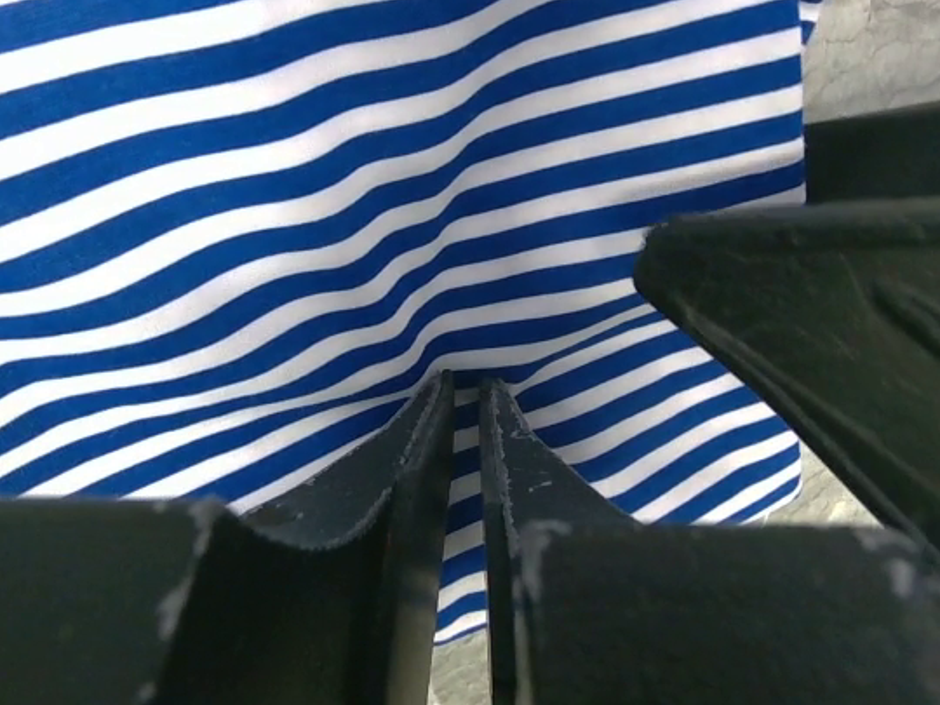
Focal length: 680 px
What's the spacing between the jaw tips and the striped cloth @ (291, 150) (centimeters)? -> 6.3 cm
